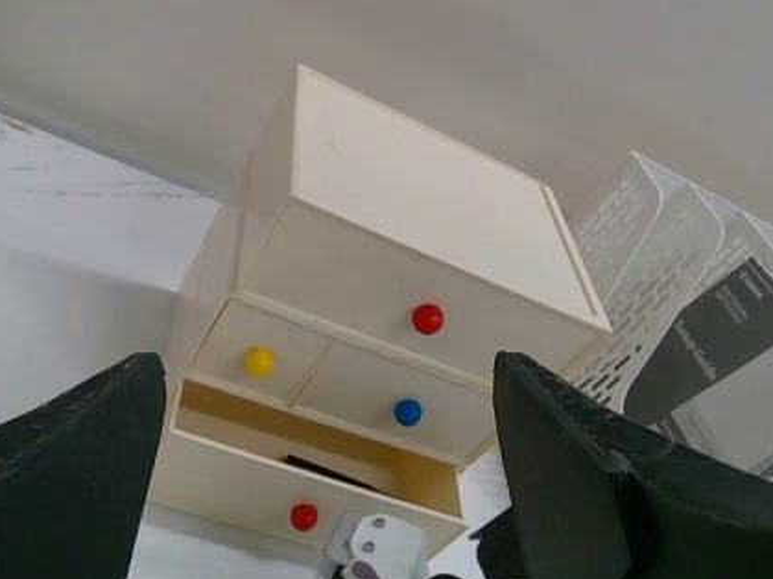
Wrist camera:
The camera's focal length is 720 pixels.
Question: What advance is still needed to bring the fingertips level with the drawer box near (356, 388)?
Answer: 17.1 centimeters

